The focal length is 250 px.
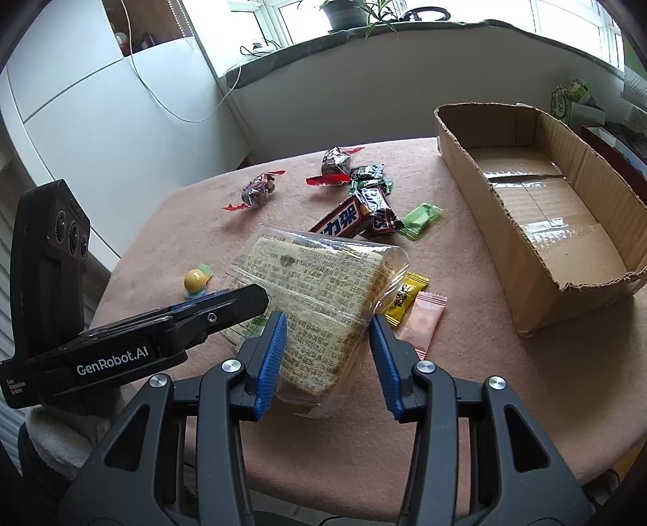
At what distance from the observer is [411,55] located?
1.637 feet

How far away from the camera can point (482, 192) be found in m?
0.150

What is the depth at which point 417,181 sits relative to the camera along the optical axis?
0.843ft

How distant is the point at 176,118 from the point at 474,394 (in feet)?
2.526

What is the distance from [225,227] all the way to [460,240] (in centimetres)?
27.7

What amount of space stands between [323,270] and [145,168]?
56.7 centimetres

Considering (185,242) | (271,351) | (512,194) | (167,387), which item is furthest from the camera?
(185,242)

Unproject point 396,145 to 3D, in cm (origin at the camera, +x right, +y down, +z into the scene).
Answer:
(10.2, -15.5, 31.8)

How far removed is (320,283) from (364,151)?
0.267m

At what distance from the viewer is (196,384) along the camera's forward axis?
0.070 metres

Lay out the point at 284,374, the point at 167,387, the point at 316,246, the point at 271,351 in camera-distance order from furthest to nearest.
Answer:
the point at 316,246 → the point at 284,374 → the point at 271,351 → the point at 167,387

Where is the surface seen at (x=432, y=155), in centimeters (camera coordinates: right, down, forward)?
(14.0, -13.0, 28.2)

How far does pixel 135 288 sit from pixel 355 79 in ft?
2.428

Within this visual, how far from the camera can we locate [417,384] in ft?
0.238

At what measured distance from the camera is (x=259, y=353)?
3.38 inches

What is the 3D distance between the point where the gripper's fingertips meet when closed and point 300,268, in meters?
0.035

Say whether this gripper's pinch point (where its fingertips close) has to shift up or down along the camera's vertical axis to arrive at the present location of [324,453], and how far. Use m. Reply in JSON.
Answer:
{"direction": "down", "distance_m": 0.085}

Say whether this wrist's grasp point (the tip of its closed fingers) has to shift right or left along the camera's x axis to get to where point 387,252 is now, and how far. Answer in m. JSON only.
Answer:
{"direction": "right", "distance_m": 0.032}

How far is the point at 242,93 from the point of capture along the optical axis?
0.672 m

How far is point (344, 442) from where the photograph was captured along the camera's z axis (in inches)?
4.75

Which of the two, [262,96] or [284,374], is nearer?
[284,374]

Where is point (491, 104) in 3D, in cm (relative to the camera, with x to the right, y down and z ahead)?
(20.9, -18.9, 21.7)

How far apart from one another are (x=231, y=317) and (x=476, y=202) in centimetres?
19.9

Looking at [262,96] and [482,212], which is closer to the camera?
[482,212]

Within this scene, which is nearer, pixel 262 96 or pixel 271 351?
pixel 271 351

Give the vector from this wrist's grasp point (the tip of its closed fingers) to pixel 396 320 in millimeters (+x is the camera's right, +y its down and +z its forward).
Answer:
(48, 8, 32)

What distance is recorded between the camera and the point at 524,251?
0.102 m
